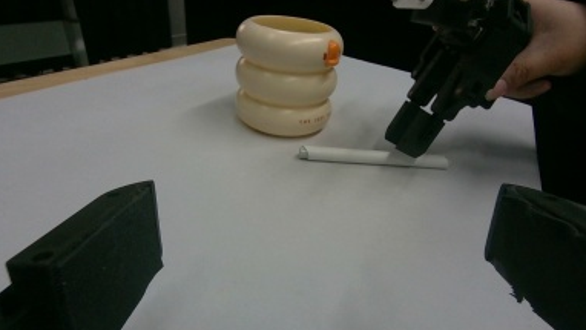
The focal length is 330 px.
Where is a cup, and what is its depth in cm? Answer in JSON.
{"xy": [290, 46], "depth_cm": 28.4}
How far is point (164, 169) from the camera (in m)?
0.274
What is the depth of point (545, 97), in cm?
30.9
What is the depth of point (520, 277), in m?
0.077
